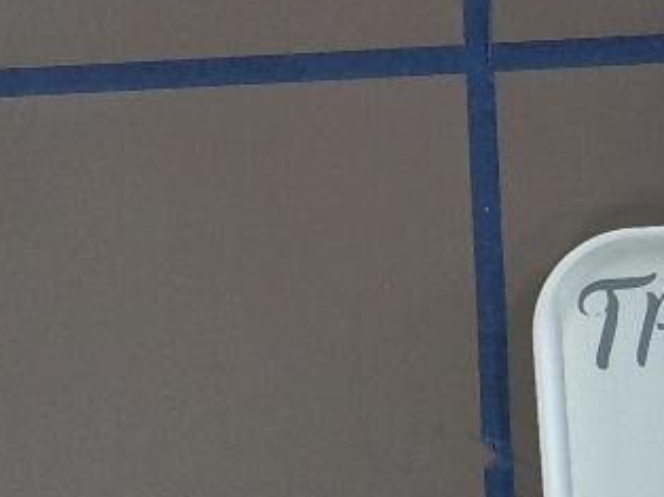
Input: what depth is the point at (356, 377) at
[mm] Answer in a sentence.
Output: From the lens, the point at (356, 377) is about 345 millimetres away.
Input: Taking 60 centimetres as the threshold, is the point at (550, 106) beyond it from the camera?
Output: no
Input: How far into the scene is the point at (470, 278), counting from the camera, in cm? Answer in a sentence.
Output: The range from the camera to the point at (470, 278) is 33.9 centimetres.
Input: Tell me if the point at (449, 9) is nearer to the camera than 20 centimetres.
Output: no
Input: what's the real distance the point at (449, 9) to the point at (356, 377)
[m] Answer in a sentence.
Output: The vector from the point at (449, 9) to the point at (356, 377) has a length of 0.131 metres.
